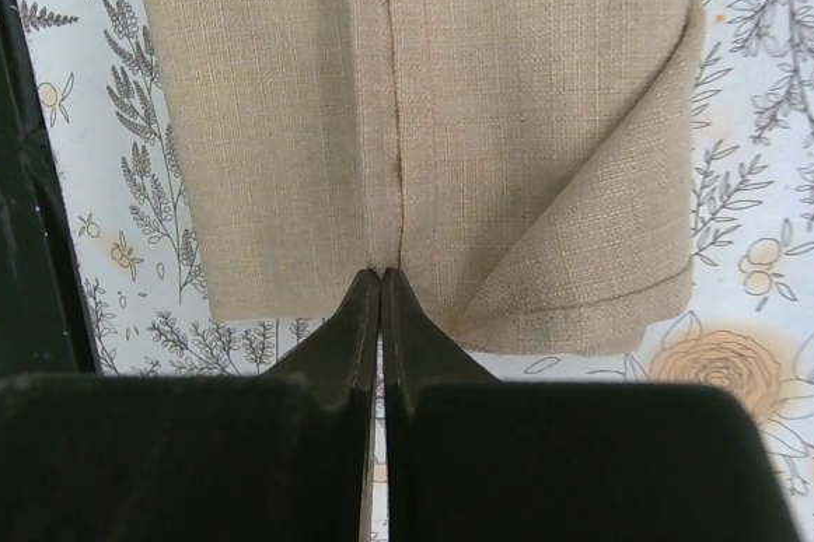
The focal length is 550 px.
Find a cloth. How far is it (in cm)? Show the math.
Position in the image: (429, 72)
Edge pixels: (171, 111), (688, 111)
Apparent size = 688 - 171 = 517 px
True size ≈ 14.8 cm
Distance = focal length × true size / apparent size = 550 × 14.8 / 517 = 15.7 cm
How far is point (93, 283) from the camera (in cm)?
21.7
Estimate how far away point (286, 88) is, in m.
0.165
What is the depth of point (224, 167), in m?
0.173
